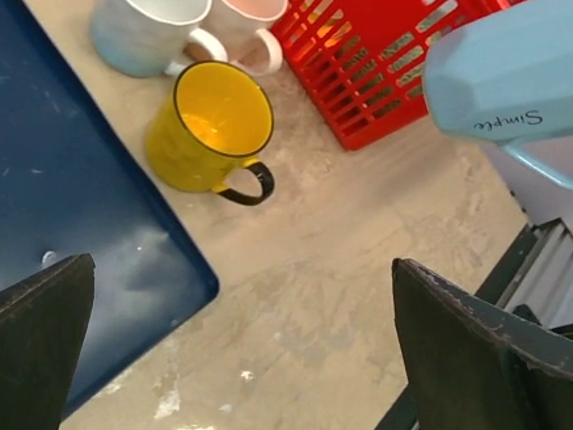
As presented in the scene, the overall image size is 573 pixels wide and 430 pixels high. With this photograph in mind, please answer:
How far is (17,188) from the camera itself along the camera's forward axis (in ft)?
1.236

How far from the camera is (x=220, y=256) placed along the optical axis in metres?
0.452

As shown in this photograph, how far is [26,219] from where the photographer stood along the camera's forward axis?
373 millimetres

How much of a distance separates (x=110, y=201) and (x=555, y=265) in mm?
603

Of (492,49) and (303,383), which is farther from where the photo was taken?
(303,383)

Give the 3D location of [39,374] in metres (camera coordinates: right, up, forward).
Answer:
(-0.054, -0.035, 0.112)

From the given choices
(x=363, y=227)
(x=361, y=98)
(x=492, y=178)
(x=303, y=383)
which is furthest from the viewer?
(x=492, y=178)

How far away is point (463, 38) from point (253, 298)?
27.6 cm

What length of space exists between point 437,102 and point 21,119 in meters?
0.314

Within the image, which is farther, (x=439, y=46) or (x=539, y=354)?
(x=439, y=46)

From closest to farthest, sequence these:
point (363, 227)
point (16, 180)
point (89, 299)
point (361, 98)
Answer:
point (89, 299)
point (16, 180)
point (361, 98)
point (363, 227)

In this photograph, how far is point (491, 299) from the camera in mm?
633

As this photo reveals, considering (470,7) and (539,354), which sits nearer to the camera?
(539,354)

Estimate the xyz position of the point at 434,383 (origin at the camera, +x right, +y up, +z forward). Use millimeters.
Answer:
(32, -37, 115)

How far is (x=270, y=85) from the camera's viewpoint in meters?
0.555

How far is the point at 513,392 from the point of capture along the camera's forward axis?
0.079 meters

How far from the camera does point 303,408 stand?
17.58 inches

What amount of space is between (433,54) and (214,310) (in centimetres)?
26.5

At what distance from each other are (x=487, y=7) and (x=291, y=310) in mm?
298

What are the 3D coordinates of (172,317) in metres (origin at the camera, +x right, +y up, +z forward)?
(-0.091, -0.081, 0.408)

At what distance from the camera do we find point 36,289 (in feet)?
0.368

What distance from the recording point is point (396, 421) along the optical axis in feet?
1.619

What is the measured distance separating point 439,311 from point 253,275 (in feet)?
1.181
